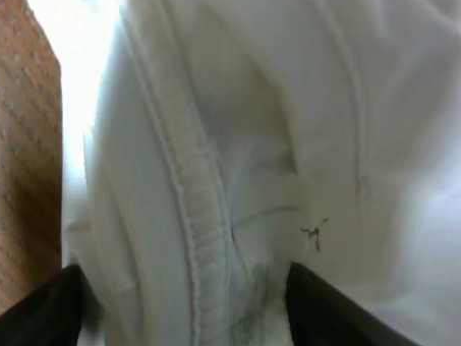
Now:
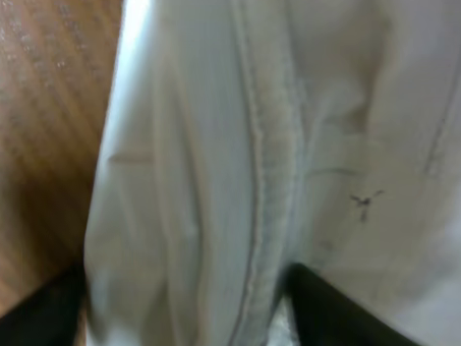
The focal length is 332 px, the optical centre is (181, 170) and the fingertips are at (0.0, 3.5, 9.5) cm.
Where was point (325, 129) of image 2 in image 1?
[252, 177]
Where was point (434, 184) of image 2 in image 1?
[368, 205]
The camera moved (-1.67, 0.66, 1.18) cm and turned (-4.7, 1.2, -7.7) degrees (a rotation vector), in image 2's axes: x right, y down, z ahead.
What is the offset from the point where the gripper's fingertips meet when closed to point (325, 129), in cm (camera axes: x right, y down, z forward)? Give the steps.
Match in image 1: (252, 177)
Lens distortion: small
Without the rotation = (252, 177) rotated by (4.7, -1.2, 7.7) degrees = (245, 159)
Parallax in x = 245 − 325 = -80 px
Pixels from centre = 245 − 181 = 64 px
Depth = (focal length × move right − pixels from centre × move ahead) / parallax = (332 × (-1.67) − 64 × 1.18) / (-80) = (-554.44 − 75.52) / (-80) = -629.96 / (-80) = 7.9 cm
Right of the camera = (x − centre x) × depth / focal length = (325 − 181) × 7.9 / 332 = 3.4 cm
Down from the camera = (y − centre y) × depth / focal length = (129 − 170) × 7.9 / 332 = -1.0 cm
From the fingertips = (right, down, depth) − fingertips = (3.4, -1.0, 7.9) − (0.0, 3.5, 9.5) = (3.4, -4.5, -1.6) cm
If I closed now, would that point be between the fingertips? no
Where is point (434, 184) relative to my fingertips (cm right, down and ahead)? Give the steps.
Match in image 1: (368, 205)
Lens distortion: small
Without the rotation = (368, 205) rotated by (4.7, -1.2, 7.7) degrees = (353, 201)
Parallax in x = 353 − 434 = -81 px
Pixels from centre = 353 − 181 = 172 px
Depth = (focal length × move right − pixels from centre × move ahead) / parallax = (332 × (-1.67) − 172 × 1.18) / (-81) = (-554.44 − 202.96) / (-81) = -757.4 / (-81) = 9.4 cm
Right of the camera = (x − centre x) × depth / focal length = (434 − 181) × 9.4 / 332 = 7.2 cm
Down from the camera = (y − centre y) × depth / focal length = (184 − 170) × 9.4 / 332 = 0.4 cm
From the fingertips = (right, down, depth) − fingertips = (7.2, 0.4, 9.4) − (0.0, 3.5, 9.5) = (7.2, -3.1, -0.1) cm
If I closed now, would that point be between the fingertips? no
